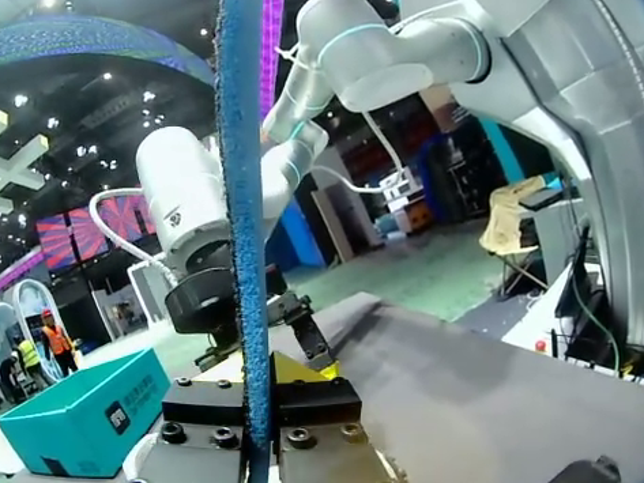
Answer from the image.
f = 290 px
The spot at pixel (76, 214) lies at a distance from the insole @ (245, 195) of about 7.57 m.
The spot at pixel (335, 324) lies at a distance from the spot at pixel (464, 306) of about 1.74 m.
The spot at pixel (475, 430) lies at a distance from the spot at pixel (135, 91) of about 6.03 m.
The spot at pixel (474, 197) lies at a distance from the spot at pixel (346, 104) of about 4.96 m.
Along the camera's viewing axis, the insole @ (245, 195) is 0.06 m out.
The nearer to the camera, of the spot at pixel (335, 324) and the spot at pixel (474, 197), is the spot at pixel (335, 324).
The spot at pixel (464, 306) lies at roughly 2.05 m from the camera.
From where the picture was taken, the spot at pixel (76, 214) is about 4.98 m away.
